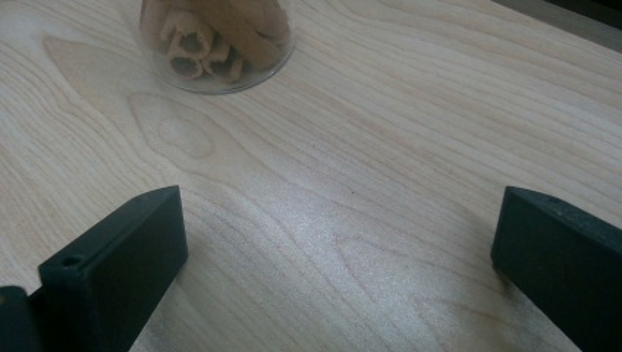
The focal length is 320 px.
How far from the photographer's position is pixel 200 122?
106mm

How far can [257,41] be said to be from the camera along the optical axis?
0.10 meters

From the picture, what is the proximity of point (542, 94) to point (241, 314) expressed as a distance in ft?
0.40

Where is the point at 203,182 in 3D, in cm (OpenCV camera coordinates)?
(-3.2, 0.2, 9.6)

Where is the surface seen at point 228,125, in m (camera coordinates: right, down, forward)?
(-0.027, -0.017, 0.105)

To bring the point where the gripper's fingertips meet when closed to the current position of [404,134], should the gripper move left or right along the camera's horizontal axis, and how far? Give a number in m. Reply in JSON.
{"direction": "right", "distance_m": 0.022}

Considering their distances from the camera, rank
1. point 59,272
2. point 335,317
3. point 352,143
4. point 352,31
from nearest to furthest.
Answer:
point 59,272
point 335,317
point 352,143
point 352,31

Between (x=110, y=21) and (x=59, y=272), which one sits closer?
(x=59, y=272)

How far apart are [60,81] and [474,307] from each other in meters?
0.15

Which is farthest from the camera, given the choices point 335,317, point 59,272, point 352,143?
point 352,143

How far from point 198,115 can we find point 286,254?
0.185ft

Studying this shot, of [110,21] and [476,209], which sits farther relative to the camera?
[110,21]

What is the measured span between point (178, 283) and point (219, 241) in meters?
0.01

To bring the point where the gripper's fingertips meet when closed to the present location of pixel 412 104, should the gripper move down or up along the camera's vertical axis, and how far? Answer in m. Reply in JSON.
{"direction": "up", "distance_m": 0.033}

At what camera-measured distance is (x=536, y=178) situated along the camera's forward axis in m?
0.10

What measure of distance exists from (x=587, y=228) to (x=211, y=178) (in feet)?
0.29

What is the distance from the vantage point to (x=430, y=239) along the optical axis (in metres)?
0.09

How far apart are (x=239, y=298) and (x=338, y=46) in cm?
9.5

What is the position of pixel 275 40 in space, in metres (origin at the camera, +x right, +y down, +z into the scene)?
(-0.012, -0.047, 0.108)

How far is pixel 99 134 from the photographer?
0.10m

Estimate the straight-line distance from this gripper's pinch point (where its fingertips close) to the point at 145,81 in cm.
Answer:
8.1

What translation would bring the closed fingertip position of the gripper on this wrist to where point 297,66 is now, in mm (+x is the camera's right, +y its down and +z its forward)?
(-14, -49, 5)

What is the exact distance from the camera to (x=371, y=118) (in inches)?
4.19

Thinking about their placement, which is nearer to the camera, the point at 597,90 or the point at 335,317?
the point at 335,317

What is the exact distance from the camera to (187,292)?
8.2 centimetres

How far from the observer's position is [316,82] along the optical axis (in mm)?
114

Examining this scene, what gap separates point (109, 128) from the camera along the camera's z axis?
0.345ft
